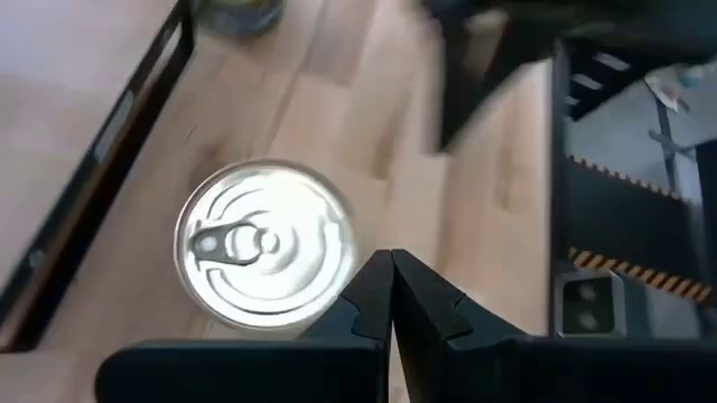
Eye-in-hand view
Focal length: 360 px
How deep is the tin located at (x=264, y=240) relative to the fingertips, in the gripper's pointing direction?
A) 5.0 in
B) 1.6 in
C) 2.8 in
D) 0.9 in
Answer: C
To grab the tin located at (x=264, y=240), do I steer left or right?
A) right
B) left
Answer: B
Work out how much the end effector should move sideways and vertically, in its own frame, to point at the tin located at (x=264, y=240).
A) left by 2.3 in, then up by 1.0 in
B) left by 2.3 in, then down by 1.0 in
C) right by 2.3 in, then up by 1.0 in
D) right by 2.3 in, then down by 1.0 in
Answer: B
